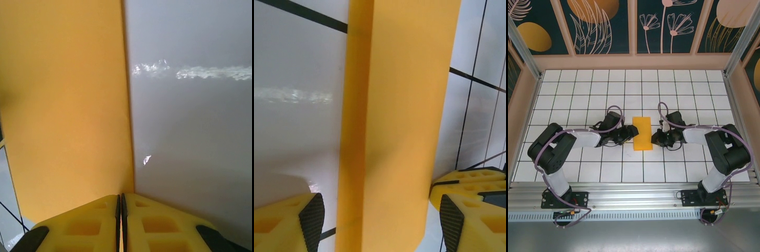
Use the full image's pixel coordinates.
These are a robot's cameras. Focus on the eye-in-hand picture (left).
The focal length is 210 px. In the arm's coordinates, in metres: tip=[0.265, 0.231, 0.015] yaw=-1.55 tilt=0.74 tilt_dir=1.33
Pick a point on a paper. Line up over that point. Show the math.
Paper: pixel (54, 105)
Going straight down, the gripper lands at: (125, 202)
Error right in the image ≈ -0.043 m
Error up in the image ≈ 0.041 m
Image right, in the arm's axes = (cos(yaw), sin(yaw)) = (cos(-1.55), sin(-1.55)) = (0.021, -1.000)
Image up, in the arm's axes = (-sin(yaw), cos(yaw)) = (1.000, 0.021)
Move = error right * image right + error up * image up = -0.043 * (0.021, -1.000) + 0.041 * (1.000, 0.021) = (0.040, 0.044) m
Target = tip + move = (0.265, 0.231) + (0.040, 0.044) = (0.305, 0.275) m
Distance to move = sqrt(0.040^2 + 0.044^2) = 0.059 m
Lined up before moving (within 0.02 m)? 0.059 >= 0.02, so no
